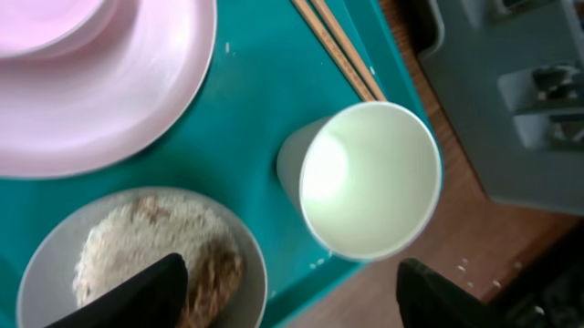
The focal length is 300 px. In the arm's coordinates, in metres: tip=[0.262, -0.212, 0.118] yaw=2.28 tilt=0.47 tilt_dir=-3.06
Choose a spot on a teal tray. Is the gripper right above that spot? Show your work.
Teal tray: at (276, 86)
Going straight down, the gripper lands at: (243, 198)
Offset right in the picture ≈ 0.024 m
Offset up in the picture ≈ 0.080 m
Picture right, in the arm's axes = (cos(yaw), sin(yaw)) = (cos(2.28), sin(2.28)) = (-0.651, 0.759)
Picture up, in the arm's axes = (-sin(yaw), cos(yaw)) = (-0.759, -0.651)
Move = offset right * picture right + offset up * picture up = 0.024 * (-0.651, 0.759) + 0.080 * (-0.759, -0.651) = (-0.076, -0.034) m
New position = tip + move = (0.262, -0.212) + (-0.076, -0.034) = (0.186, -0.246) m
Distance to move = sqrt((-0.076)^2 + (-0.034)^2) = 0.083 m
Lined up (within 0.02 m)? 0.083 >= 0.02, so no
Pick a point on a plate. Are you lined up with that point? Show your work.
Plate: at (94, 100)
Going straight down, the gripper lands at: (243, 198)
Offset right in the picture ≈ -0.089 m
Offset up in the picture ≈ 0.064 m
Picture right, in the arm's axes = (cos(yaw), sin(yaw)) = (cos(2.28), sin(2.28)) = (-0.651, 0.759)
Picture up, in the arm's axes = (-sin(yaw), cos(yaw)) = (-0.759, -0.651)
Move = offset right * picture right + offset up * picture up = -0.089 * (-0.651, 0.759) + 0.064 * (-0.759, -0.651) = (0.009, -0.109) m
New position = tip + move = (0.262, -0.212) + (0.009, -0.109) = (0.271, -0.321) m
Distance to move = sqrt(0.009^2 + (-0.109)^2) = 0.109 m
Lined up (within 0.02 m)? 0.109 >= 0.02, so no
